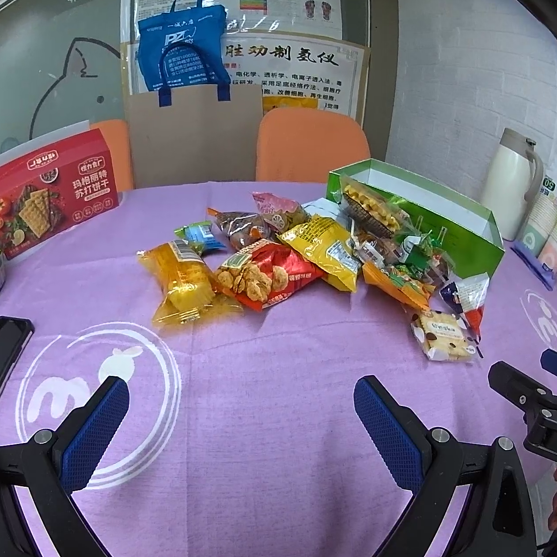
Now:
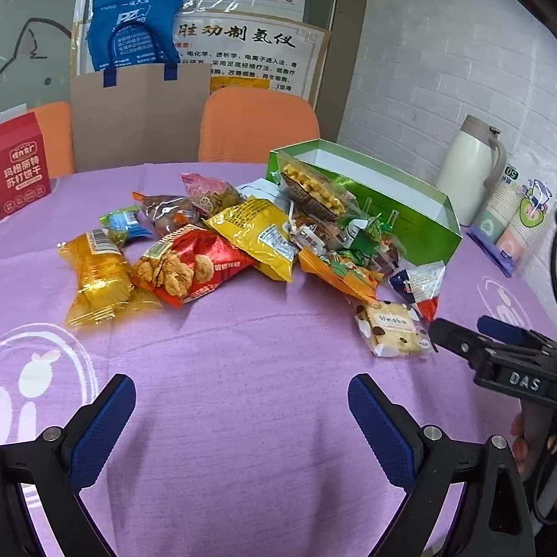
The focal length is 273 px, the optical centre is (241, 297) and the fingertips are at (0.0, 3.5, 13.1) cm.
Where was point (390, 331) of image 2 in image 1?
[441, 337]
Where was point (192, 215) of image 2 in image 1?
[265, 231]
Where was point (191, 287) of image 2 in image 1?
[270, 294]
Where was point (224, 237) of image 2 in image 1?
[297, 251]
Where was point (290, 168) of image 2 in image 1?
[350, 189]
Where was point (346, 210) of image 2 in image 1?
[401, 227]
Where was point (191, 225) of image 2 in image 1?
[265, 239]
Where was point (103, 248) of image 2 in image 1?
[187, 256]
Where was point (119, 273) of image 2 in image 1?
[204, 279]
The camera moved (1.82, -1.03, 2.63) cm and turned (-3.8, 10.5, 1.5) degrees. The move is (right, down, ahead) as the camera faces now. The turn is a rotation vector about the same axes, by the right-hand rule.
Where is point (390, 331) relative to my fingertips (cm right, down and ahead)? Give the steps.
In image 1: (441, 337)
Lens distortion: too large to triangulate
Depth by eye ~ 20.1 cm
Right of the camera ~ 12.3 cm
Down from the camera ~ 2.8 cm
From the fingertips = (right, down, depth) - fingertips = (12.3, 2.8, 20.1) - (0.0, 3.5, 13.1) = (12.3, -0.7, 7.0) cm
If I closed now, would that point be between the fingertips? no
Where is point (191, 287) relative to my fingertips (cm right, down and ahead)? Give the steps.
In image 1: (270, 294)
Lens distortion: small
Corrected for the turn = (270, 294) rotated by (3.8, -10.5, -1.5) degrees = (219, 276)
Parallax in x = 219 - 191 = 28 px
Pixels from centre = 219 - 241 = -22 px
Depth = (focal length * move right - pixels from centre * move ahead) / parallax = (273 * 1.82 - (-22) * 2.63) / 28 = (496.86 - (-57.86)) / 28 = 554.72 / 28 = 19.8 cm
Right of the camera = (x - centre x) * depth / focal length = (191 - 241) * 19.8 / 273 = -3.6 cm
Down from the camera = (y - centre y) * depth / focal length = (287 - 297) * 19.8 / 273 = -0.7 cm
From the fingertips = (right, down, depth) - fingertips = (-3.6, -0.7, 19.8) - (0.0, 3.5, 13.1) = (-3.6, -4.2, 6.7) cm
If I closed now, would that point be between the fingertips? no
